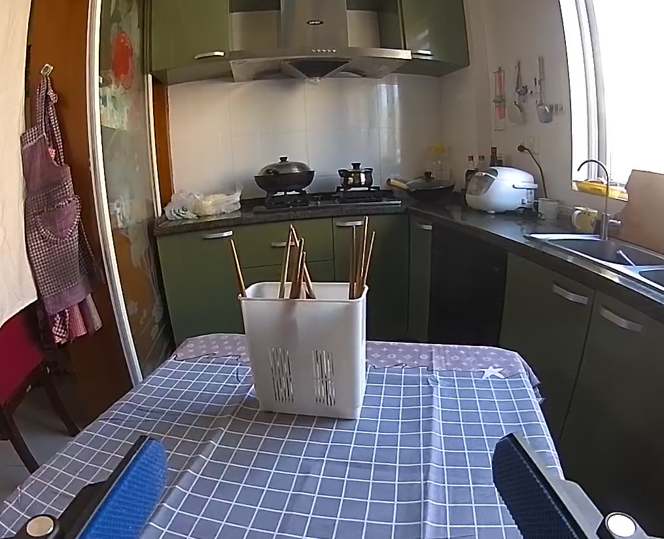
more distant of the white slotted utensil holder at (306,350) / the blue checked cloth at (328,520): white slotted utensil holder
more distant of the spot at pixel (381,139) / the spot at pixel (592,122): spot at pixel (381,139)
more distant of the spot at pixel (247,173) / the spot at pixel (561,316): spot at pixel (247,173)
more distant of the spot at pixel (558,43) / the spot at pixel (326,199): spot at pixel (326,199)
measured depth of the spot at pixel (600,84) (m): 1.35
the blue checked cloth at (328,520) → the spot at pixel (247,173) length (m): 2.26
